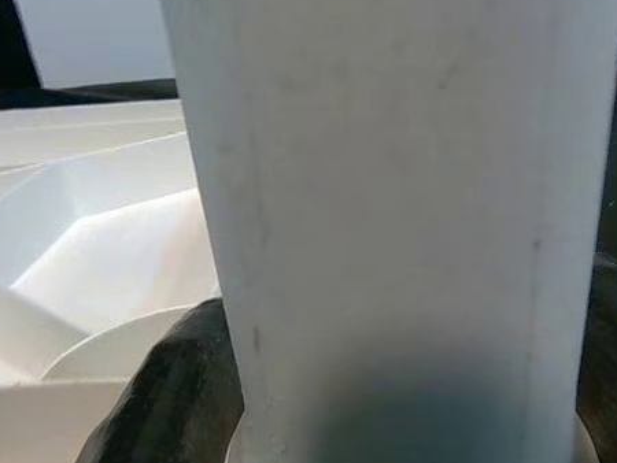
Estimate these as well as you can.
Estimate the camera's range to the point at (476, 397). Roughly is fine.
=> 5 centimetres
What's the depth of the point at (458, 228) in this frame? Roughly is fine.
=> 5 centimetres
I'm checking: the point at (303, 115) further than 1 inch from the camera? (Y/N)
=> Y
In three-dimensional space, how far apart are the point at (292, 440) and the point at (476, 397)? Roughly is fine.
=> 2 centimetres
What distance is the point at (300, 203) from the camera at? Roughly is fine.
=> 5 centimetres
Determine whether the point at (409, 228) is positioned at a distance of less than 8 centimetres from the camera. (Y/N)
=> Y
